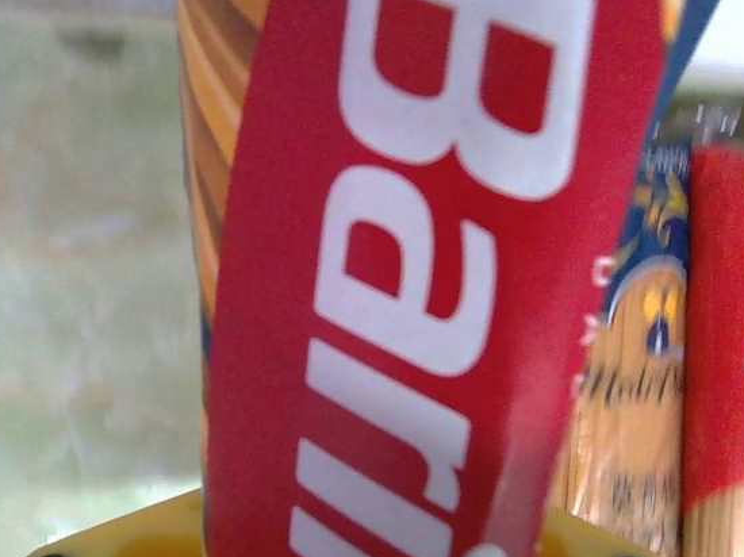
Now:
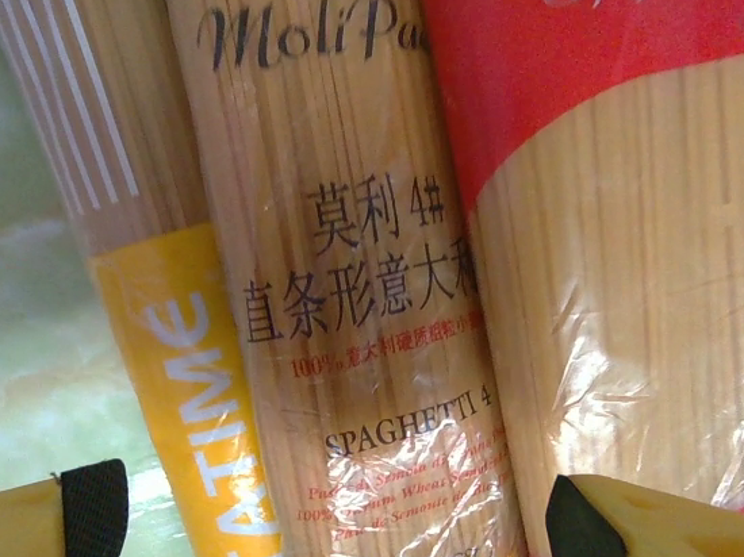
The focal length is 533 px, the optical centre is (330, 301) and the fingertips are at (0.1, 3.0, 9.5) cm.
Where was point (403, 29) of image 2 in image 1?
[677, 382]
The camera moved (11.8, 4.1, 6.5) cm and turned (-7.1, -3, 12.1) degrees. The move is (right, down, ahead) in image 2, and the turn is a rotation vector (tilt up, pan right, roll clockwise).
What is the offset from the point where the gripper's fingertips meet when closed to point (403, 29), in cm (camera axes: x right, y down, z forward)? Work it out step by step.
In image 1: (677, 382)
Lens distortion: small
Without the rotation = (677, 382) rotated by (7.1, 3, -12.1) degrees = (720, 238)
Parallax in x = 720 - 403 = 317 px
Pixels from centre = 720 - 330 = 390 px
Depth = (focal length * move right - pixels from centre * move ahead) / parallax = (533 * 11.8 - 390 * 6.5) / 317 = (6289.4 - 2535) / 317 = 3754.4 / 317 = 11.8 cm
Right of the camera = (x - centre x) * depth / focal length = (403 - 330) * 11.8 / 533 = 1.6 cm
Down from the camera = (y - centre y) * depth / focal length = (29 - 301) * 11.8 / 533 = -6.0 cm
Offset = (right, down, depth) - fingertips = (1.6, -6.0, 11.8) - (0.1, 3.0, 9.5) = (1.5, -9.0, 2.3) cm
Between the fingers? no
